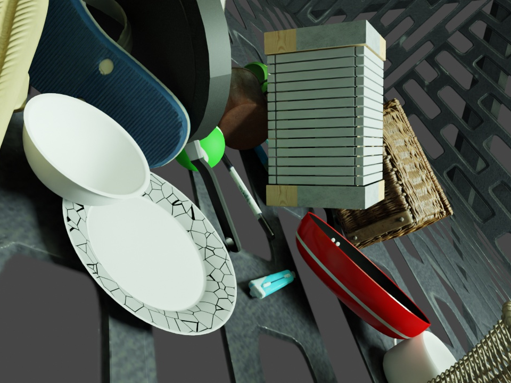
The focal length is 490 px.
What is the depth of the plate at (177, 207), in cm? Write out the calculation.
Edge pixels: (63, 200), (230, 317)
Actual size parallel to the image plane ≈ 18.5 cm
Apparent size = sqrt((230 - 63)^2 + (317 - 200)^2) = 204 px
Distance = focal length * actual size / apparent size = 490 * 18.5 / 204 = 44.4 cm
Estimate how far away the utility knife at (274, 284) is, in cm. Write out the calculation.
Edge pixels: (249, 291), (295, 276)
Actual size parallel to the image plane ≈ 5.5 cm
Apparent size = sqrt((295 - 249)^2 + (291 - 276)^2) = 48 px
Distance = focal length * actual size / apparent size = 490 * 5.5 / 48 = 56.1 cm
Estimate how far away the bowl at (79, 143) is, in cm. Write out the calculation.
Edge pixels: (31, 97), (132, 198)
Actual size parallel to the image plane ≈ 11.5 cm
Apparent size = sqrt((132 - 31)^2 + (198 - 97)^2) = 143 px
Distance = focal length * actual size / apparent size = 490 * 11.5 / 143 = 39.4 cm
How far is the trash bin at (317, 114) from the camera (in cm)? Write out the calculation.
Edge pixels: (325, 25), (327, 208)
Actual size parallel to the image plane ≈ 27.5 cm
Apparent size = sqrt((327 - 325)^2 + (208 - 25)^2) = 183 px
Distance = focal length * actual size / apparent size = 490 * 27.5 / 183 = 73.6 cm
